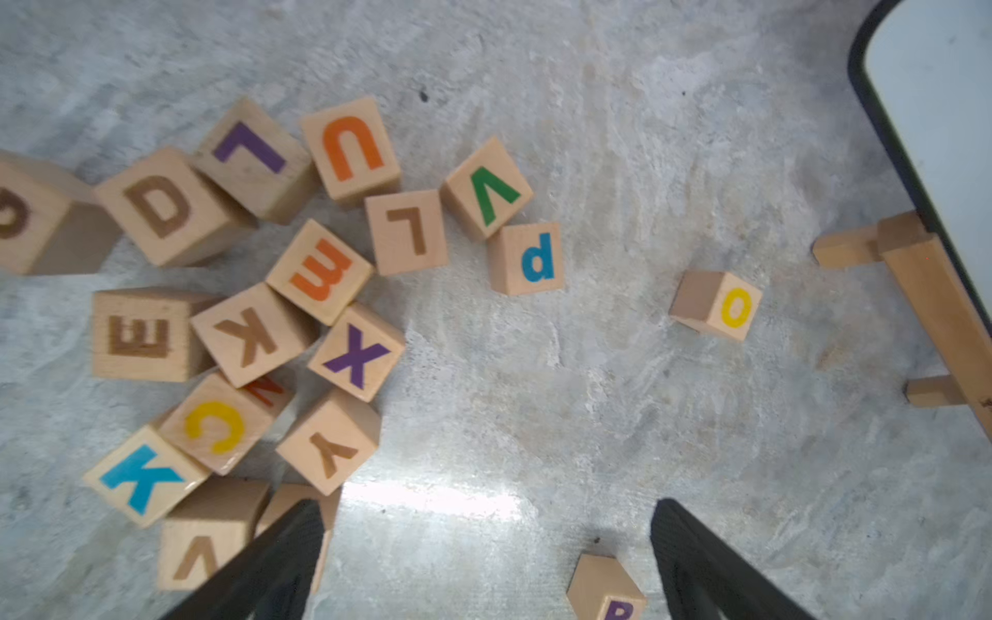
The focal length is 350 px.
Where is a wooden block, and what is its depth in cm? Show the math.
Pixel: (173, 212)
Endpoints: (135, 242), (209, 180)
Size in the image = √((209 - 135)² + (242 - 180)²) = 97 px
Physical size ≈ 3.3 cm
Depth = focal length · physical size / size in the image = 350 · 3.3 / 97 = 11.9 cm
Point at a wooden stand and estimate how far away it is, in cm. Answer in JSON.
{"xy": [900, 244], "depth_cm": 18.7}
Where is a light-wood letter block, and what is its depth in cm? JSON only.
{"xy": [718, 300], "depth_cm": 18.9}
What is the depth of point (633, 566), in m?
0.24
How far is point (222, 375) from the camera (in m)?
0.14
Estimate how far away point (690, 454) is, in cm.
23.6
